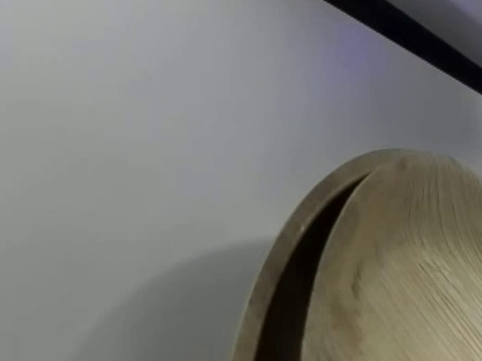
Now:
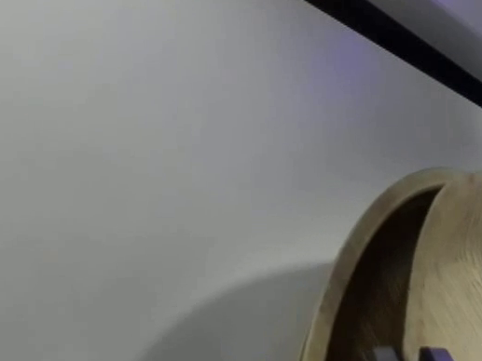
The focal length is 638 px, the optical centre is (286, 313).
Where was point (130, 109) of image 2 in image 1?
[145, 103]
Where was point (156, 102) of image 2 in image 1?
[170, 96]
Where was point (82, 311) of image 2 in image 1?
[102, 296]
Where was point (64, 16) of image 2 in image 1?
[83, 14]
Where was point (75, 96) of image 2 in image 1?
[94, 91]
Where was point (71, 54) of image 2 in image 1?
[90, 51]
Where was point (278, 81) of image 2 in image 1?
[286, 74]
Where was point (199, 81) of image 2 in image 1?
[211, 75]
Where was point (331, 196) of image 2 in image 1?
hidden
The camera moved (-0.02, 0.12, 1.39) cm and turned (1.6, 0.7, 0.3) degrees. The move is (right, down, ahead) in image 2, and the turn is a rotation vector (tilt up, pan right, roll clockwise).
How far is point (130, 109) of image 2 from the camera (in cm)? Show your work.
In image 1: (145, 103)
Lens distortion: small
With the camera's turn undone = (145, 103) rotated by (-1.6, -0.7, -0.3) degrees = (137, 123)
Shift in y = 123 − 109 = 14 px
Pixels from centre = 123 − 313 = -190 px
Depth = (focal length × move down − pixels from centre × move ahead) / shift = (638 × 0.12 − (-190) × 1.39) / 14 = (76.56 − (-264.1)) / 14 = 340.66 / 14 = 24.3 cm
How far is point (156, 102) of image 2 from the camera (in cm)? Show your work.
In image 1: (170, 96)
Lens distortion: small
With the camera's turn undone = (170, 96) rotated by (-1.6, -0.7, -0.3) degrees = (162, 116)
Shift in y = 116 − 102 = 14 px
Pixels from centre = 116 − 313 = -197 px
Depth = (focal length × move down − pixels from centre × move ahead) / shift = (638 × 0.12 − (-197) × 1.39) / 14 = (76.56 − (-273.83)) / 14 = 350.39 / 14 = 25.0 cm
